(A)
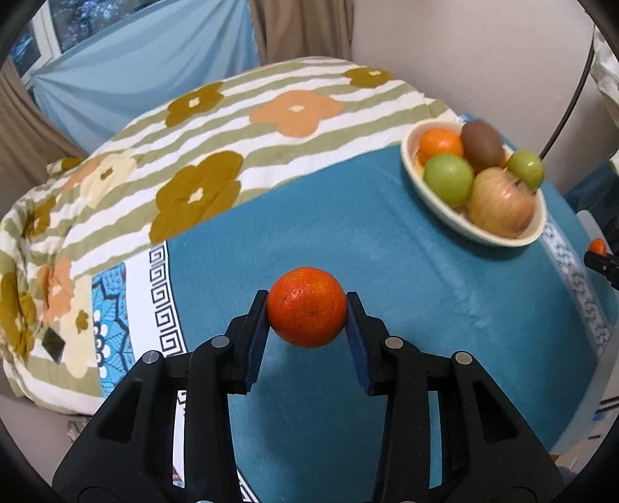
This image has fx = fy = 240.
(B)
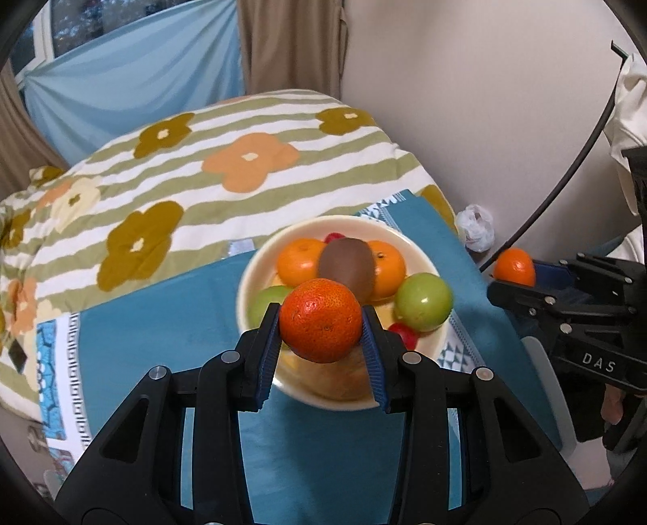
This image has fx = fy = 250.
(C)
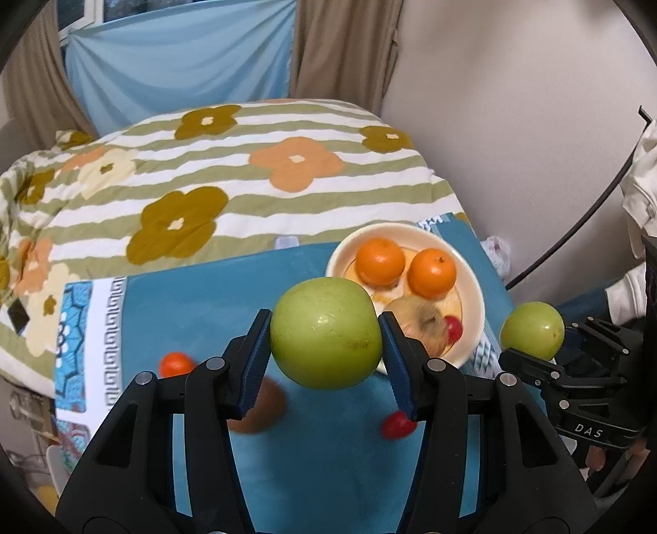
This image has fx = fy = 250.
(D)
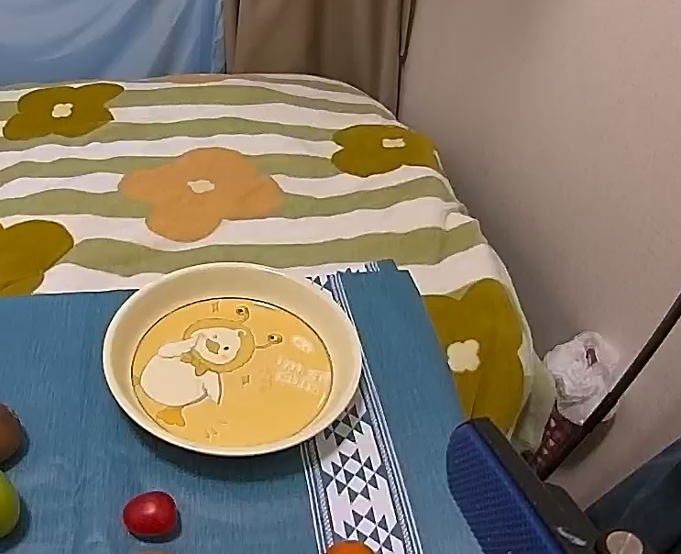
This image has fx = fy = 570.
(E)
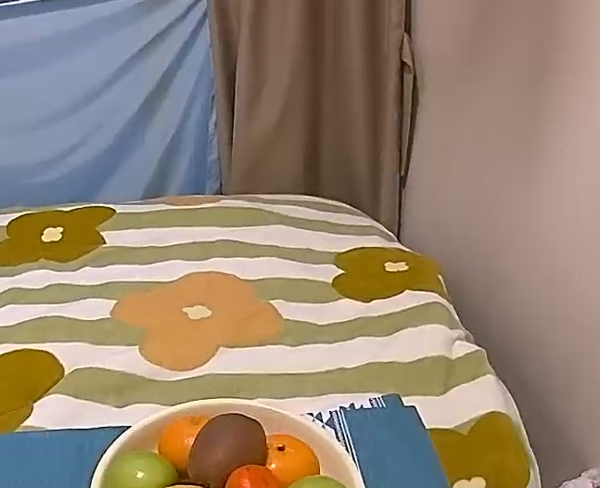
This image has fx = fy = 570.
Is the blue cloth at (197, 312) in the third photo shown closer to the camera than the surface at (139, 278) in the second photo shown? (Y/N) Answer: Y
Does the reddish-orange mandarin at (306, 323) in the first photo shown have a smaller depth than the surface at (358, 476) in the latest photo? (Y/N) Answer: Y
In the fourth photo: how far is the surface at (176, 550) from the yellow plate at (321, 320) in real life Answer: 22.8 centimetres
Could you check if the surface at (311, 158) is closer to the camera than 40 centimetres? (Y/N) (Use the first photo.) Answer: N
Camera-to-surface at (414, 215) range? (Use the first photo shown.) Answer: 21.8 centimetres
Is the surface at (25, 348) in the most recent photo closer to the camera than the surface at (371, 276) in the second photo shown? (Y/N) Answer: N
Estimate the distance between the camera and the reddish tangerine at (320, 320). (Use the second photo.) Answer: 9.3 centimetres
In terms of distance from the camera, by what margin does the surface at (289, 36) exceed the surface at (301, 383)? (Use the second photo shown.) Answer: 71.2 centimetres
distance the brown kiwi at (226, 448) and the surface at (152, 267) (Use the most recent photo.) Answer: 78.1 centimetres
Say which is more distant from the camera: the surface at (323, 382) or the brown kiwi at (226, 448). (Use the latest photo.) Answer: the surface at (323, 382)
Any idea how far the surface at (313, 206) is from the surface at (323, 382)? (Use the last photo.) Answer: 68.6 centimetres
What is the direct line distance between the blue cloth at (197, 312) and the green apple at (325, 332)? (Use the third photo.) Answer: 21.9 centimetres
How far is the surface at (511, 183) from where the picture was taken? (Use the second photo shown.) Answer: 56.6 centimetres
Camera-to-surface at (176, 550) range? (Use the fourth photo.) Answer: 32.2 centimetres
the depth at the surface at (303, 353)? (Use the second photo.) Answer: 9.4 centimetres
